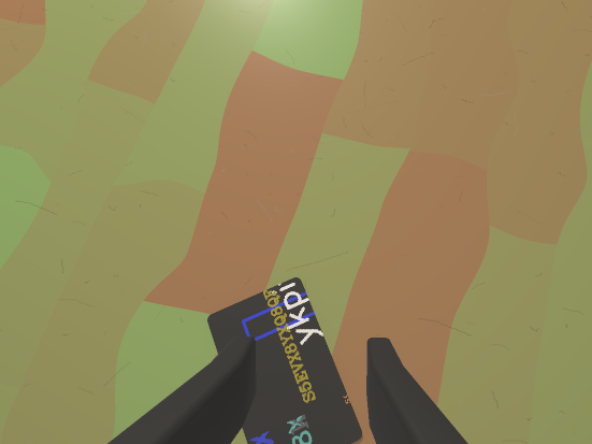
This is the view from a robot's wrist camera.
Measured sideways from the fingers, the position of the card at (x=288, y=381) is 1.9 centimetres to the left.
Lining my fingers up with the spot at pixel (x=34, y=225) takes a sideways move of 17.0 centimetres to the left.
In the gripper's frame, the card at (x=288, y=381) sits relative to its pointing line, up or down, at 5.0 centimetres down.
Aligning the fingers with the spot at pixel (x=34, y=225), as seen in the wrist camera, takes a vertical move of 2.5 centimetres up.
